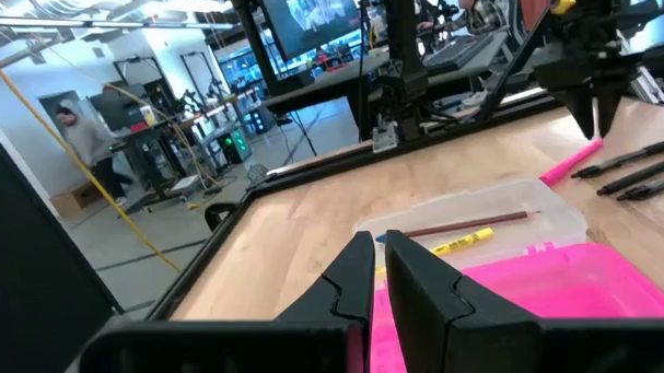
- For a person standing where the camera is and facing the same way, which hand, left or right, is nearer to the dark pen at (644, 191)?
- Right.
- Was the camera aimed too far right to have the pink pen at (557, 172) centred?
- No.
